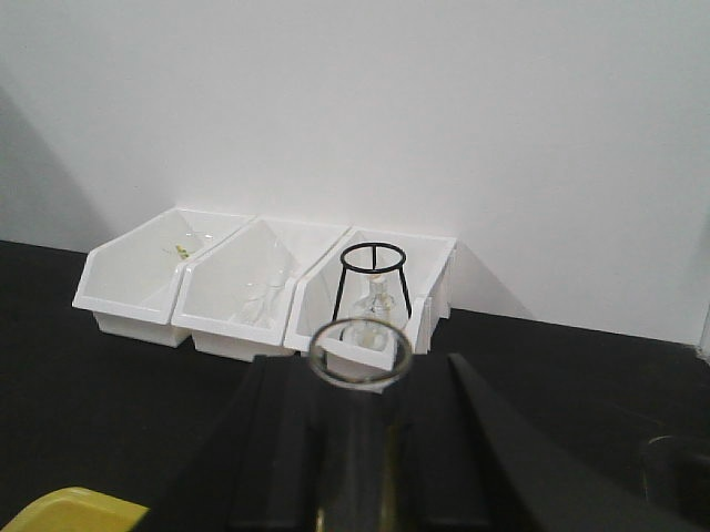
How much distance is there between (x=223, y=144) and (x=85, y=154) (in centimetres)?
27.9

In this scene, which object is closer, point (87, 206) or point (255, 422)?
point (255, 422)

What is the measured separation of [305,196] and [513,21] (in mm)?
366

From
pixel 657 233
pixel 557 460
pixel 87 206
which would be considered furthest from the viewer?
pixel 87 206

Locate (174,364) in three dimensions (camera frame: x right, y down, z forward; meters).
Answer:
(-0.228, 0.149, 0.706)

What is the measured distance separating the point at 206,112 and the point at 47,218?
44.3 centimetres

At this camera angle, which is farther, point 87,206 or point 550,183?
point 87,206

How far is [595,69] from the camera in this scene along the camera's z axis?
0.62 m

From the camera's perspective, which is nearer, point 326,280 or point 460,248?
point 326,280

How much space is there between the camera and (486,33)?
641mm

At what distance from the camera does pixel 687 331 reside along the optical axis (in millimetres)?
697

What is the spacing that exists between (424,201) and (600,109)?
0.24 m

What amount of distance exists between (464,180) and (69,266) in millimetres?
719

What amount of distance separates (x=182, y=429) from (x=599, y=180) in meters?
0.56

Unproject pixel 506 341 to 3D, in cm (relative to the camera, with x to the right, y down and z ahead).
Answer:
(20.2, 12.4, 72.2)

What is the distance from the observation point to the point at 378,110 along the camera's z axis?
28.53 inches

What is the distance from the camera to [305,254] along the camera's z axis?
0.85m

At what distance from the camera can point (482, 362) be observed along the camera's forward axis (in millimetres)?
686

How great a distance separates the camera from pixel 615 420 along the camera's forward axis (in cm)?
58.3

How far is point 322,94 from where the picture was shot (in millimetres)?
744

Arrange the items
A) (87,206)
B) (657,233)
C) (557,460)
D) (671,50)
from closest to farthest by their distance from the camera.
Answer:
(557,460), (671,50), (657,233), (87,206)

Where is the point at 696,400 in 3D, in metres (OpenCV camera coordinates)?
(0.375, 0.167, 0.603)

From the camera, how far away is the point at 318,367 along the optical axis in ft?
0.33
